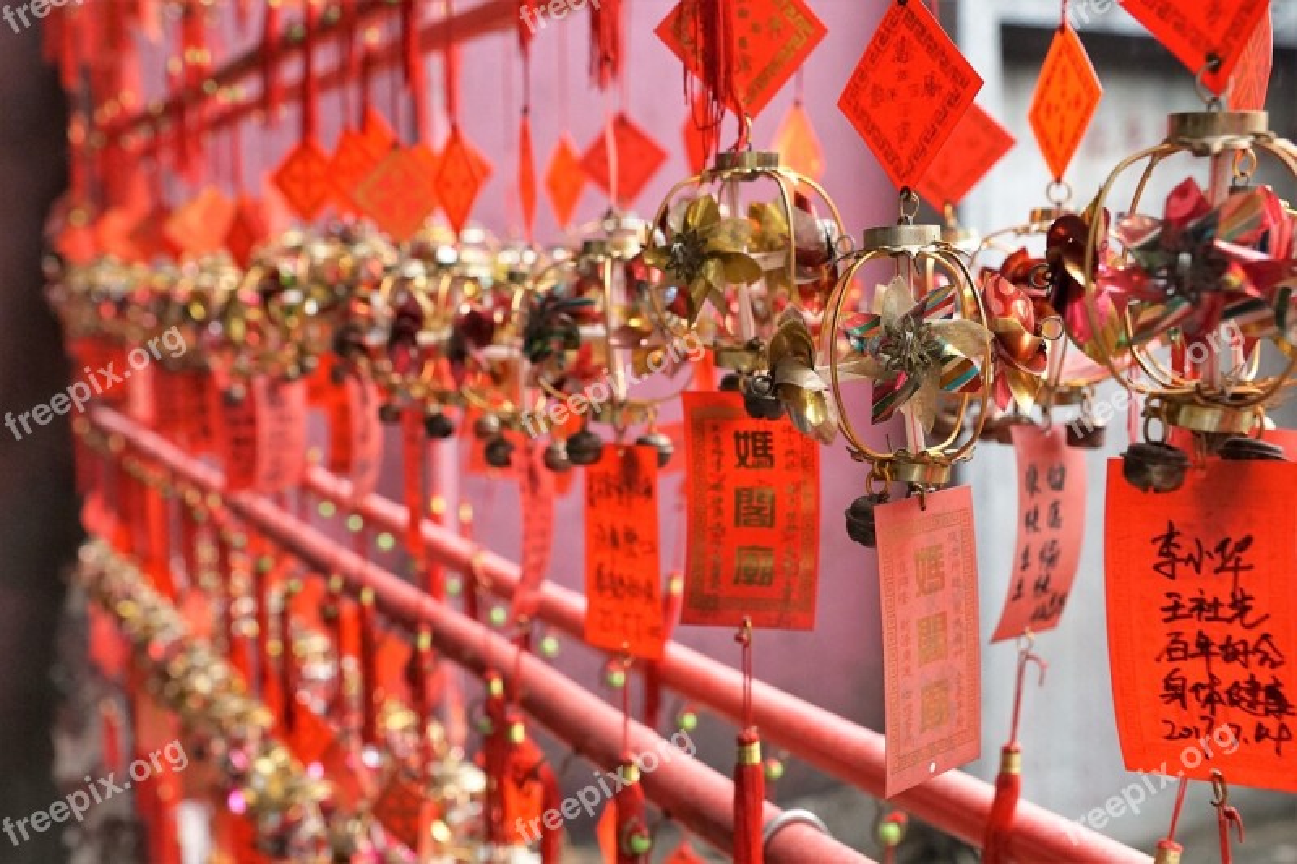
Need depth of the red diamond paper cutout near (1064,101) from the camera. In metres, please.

0.89 m

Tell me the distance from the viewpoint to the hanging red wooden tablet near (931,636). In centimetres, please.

78 cm

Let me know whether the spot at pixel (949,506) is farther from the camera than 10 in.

yes

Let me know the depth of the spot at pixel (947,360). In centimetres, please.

74 cm

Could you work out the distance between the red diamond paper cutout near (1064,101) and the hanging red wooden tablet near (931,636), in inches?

10 in

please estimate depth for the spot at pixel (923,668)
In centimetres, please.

78 cm

